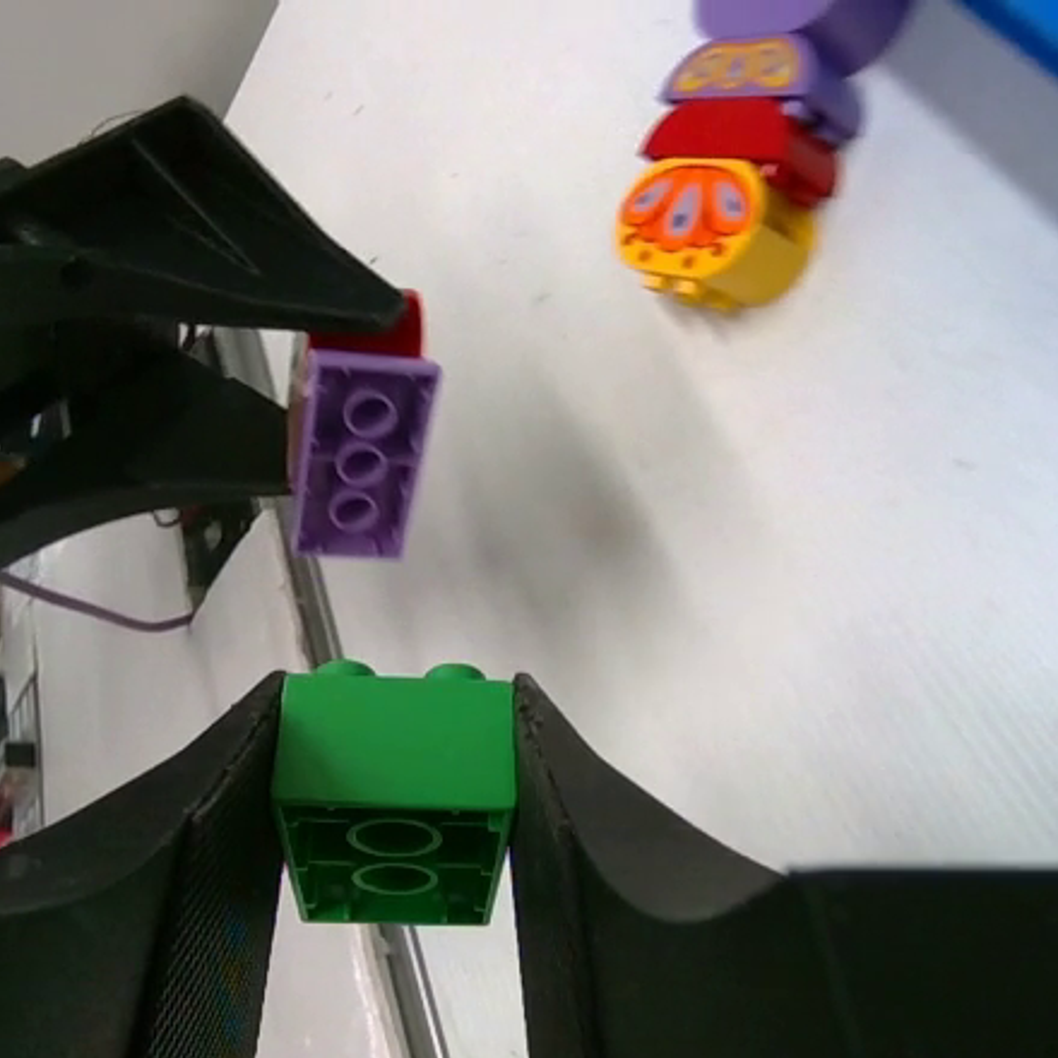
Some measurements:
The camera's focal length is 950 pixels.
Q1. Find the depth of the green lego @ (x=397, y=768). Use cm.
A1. Close to 12.4 centimeters.

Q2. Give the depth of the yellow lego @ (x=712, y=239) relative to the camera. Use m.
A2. It's roughly 0.300 meters from the lens.

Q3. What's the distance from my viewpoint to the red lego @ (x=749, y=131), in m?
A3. 0.294 meters or so.

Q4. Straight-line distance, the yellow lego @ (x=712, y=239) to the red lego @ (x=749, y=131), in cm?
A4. Approximately 3.4 centimeters.

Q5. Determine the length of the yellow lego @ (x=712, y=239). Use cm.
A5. It comes to about 6.8 centimeters.

